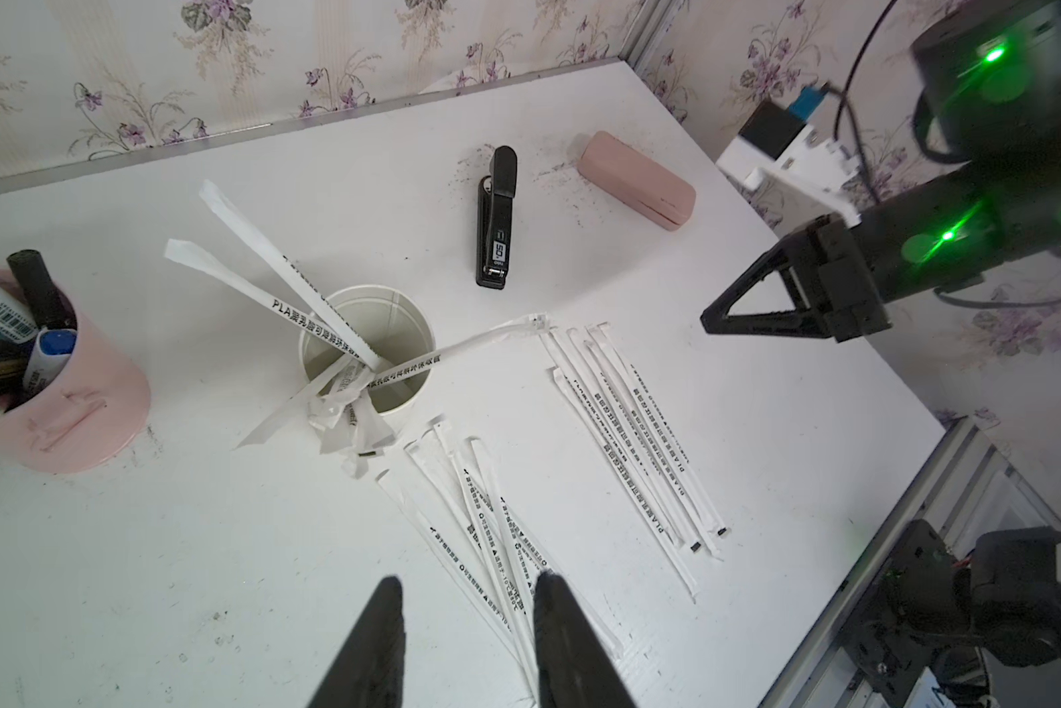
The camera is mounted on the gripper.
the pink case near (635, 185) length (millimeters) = 190
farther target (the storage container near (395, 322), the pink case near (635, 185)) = pink case
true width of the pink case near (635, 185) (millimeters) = 72
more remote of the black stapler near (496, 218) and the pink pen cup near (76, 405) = black stapler
